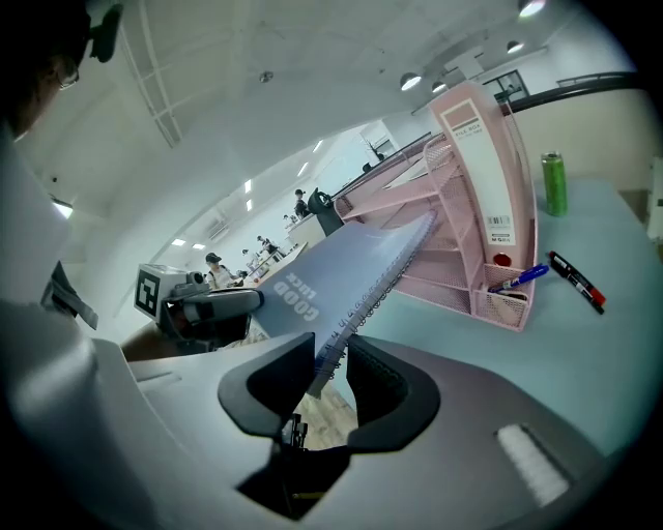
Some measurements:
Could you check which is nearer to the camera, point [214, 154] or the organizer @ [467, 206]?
organizer @ [467, 206]
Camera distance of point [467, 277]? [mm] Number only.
178
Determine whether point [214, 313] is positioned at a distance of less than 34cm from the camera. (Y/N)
Y.
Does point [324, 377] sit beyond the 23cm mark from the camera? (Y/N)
N.
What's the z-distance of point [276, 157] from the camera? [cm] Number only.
238.3
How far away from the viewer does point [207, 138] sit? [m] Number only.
1.658
